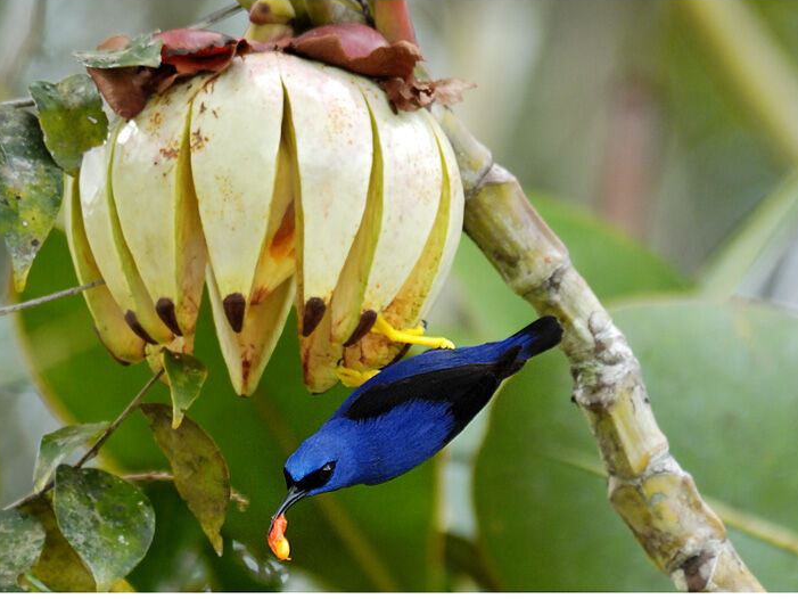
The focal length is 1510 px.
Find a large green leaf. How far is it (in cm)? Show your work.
Location: (245, 443)
Endpoints: (23, 296), (436, 569)
Apparent span = √((436 - 23)² + (569 - 296)²) = 495 px
True span ≈ 16.2 cm
Depth = focal length · true span / apparent span = 1510 · 16.2 / 495 = 49.4 cm
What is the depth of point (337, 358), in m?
0.410
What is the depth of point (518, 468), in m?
0.514
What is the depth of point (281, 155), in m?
0.392
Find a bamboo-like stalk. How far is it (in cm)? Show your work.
Location: (597, 377)
Endpoints: (439, 107), (716, 589)
Apparent span = √((716 - 439)² + (589 - 107)²) = 556 px
True span ≈ 16.3 cm
Depth = focal length · true span / apparent span = 1510 · 16.3 / 556 = 44.3 cm
